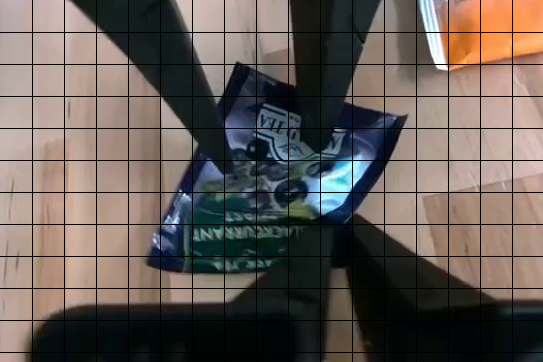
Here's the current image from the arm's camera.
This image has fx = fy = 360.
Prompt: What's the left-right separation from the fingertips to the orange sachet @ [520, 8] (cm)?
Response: Right: 4.5 cm

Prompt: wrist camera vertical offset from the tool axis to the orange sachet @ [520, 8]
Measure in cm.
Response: Up: 6.2 cm

